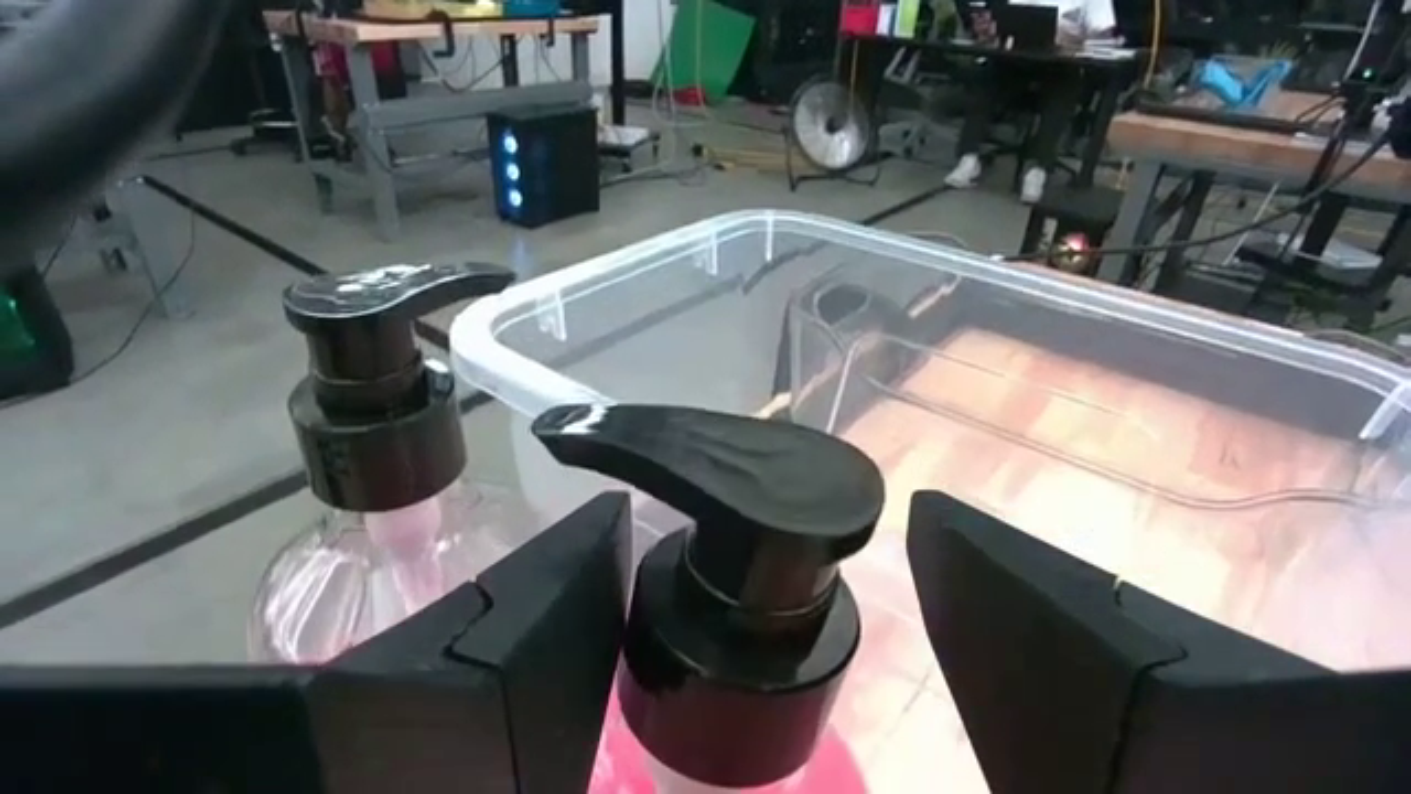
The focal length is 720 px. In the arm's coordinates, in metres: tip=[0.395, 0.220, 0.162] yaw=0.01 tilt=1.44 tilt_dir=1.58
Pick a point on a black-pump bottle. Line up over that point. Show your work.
Black-pump bottle: at (739, 554)
Where the gripper would land: (776, 528)
Offset right in the image ~ -0.006 m
Offset up in the image ~ -0.020 m
Image right, in the arm's axes = (cos(yaw), sin(yaw)) = (cos(0.01), sin(0.01)) = (1.000, 0.010)
Image up, in the arm's axes = (-sin(yaw), cos(yaw)) = (-0.010, 1.000)
Move = offset right * image right + offset up * image up = -0.006 * (1.000, 0.010) + (-0.020) * (-0.010, 1.000) = (-0.006, -0.020) m
Goal = tip + move = (0.395, 0.220) + (-0.006, -0.020) = (0.389, 0.200) m
Length of the move = sqrt((-0.006)**2 + (-0.020)**2) = 0.021 m
Lined up before the move (within 0.02 m)? 0.021 >= 0.02, so no
